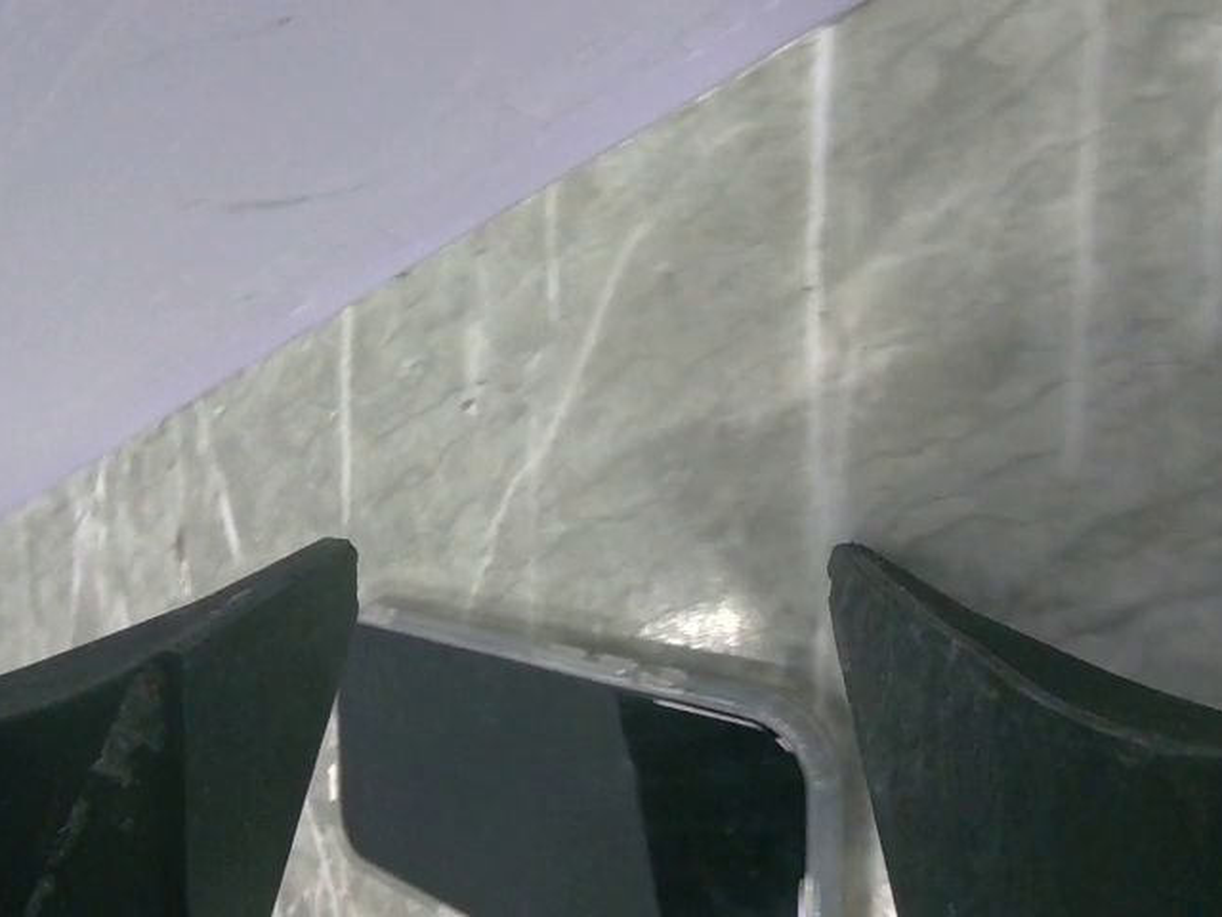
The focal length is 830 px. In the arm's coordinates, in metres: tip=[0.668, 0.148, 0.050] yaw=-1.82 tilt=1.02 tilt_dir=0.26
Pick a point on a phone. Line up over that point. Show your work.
Phone: at (558, 791)
Going straight down, the gripper lands at: (688, 540)
Gap right in the picture ≈ -0.030 m
Gap up in the picture ≈ -0.058 m
Picture right, in the arm's axes = (cos(yaw), sin(yaw)) = (cos(-1.82), sin(-1.82)) = (-0.247, -0.969)
Picture up, in the arm's axes = (-sin(yaw), cos(yaw)) = (0.969, -0.247)
Move = gap right × picture right + gap up × picture up = -0.030 × (-0.247, -0.969) + (-0.058) × (0.969, -0.247) = (-0.049, 0.043) m
Target = tip + move = (0.668, 0.148) + (-0.049, 0.043) = (0.619, 0.191) m
Length of the move = √((-0.049)² + 0.043²) = 0.065 m
Lined up already (within 0.02 m)? 0.065 ≥ 0.02, so no
